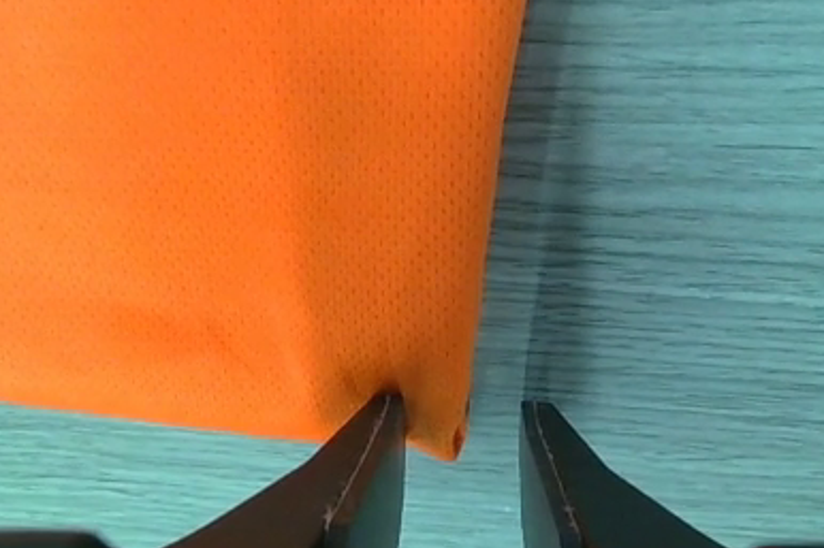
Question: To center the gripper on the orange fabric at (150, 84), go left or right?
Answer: left

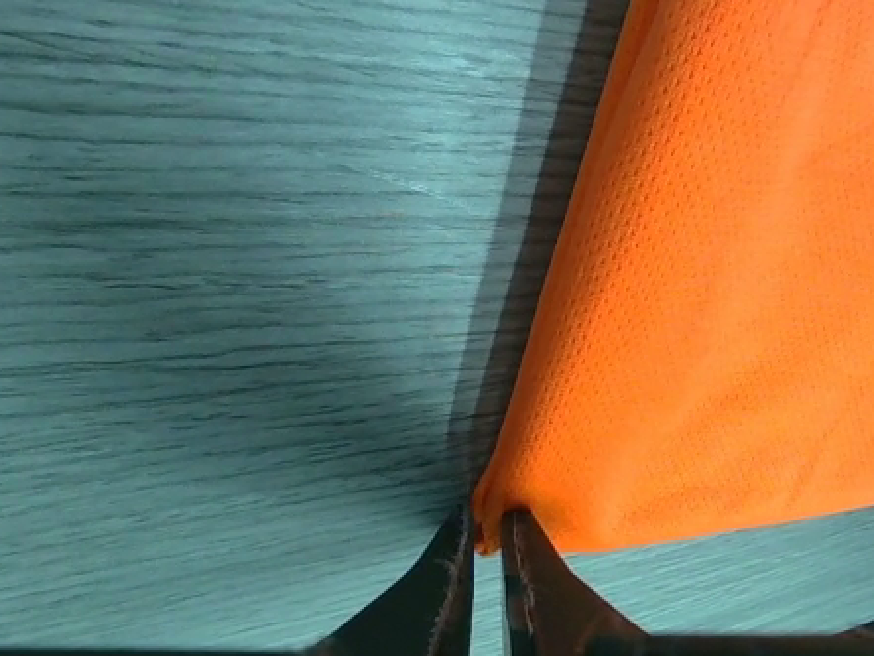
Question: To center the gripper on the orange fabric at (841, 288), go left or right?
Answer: right

